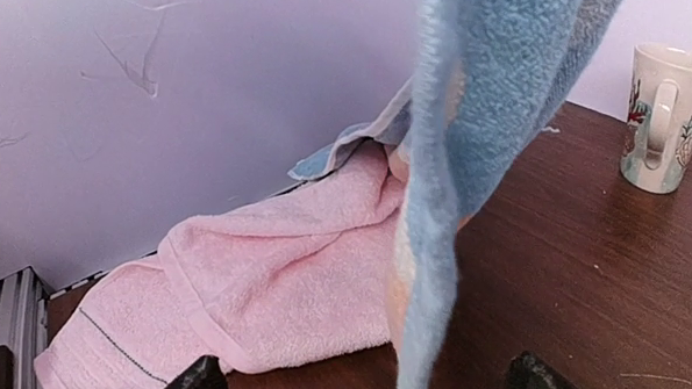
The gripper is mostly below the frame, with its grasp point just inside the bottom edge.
Question: In the left-right direction, how far is the towel at (265, 286) from the fingers? Give it in mm. Return JSON. Count left as positive.
Answer: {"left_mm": 72}

Question: Still short of the towel at (265, 286) after the jaws advance 210 millimeters straight ahead? Return JSON.
Answer: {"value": false}

